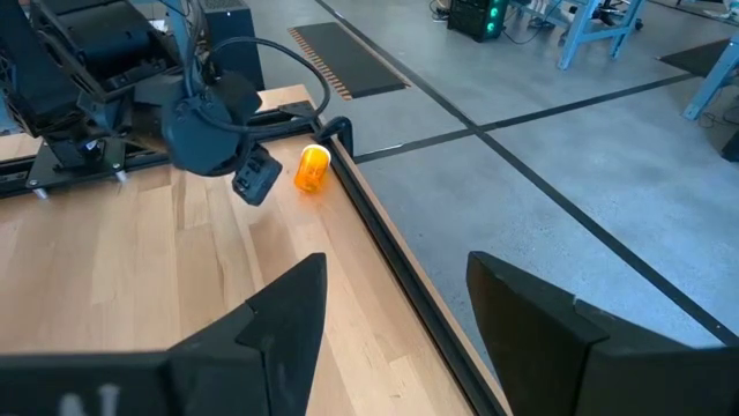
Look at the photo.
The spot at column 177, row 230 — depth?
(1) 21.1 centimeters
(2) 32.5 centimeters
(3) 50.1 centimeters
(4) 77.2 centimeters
(3)
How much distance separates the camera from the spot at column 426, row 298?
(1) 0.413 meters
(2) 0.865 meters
(1)
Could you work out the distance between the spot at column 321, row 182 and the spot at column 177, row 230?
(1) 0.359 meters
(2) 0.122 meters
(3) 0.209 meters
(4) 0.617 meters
(3)
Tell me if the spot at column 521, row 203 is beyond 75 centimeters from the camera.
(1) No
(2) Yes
(2)
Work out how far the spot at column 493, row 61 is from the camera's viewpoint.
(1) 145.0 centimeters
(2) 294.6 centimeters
(2)
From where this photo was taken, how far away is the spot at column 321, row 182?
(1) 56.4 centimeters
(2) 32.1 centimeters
(1)
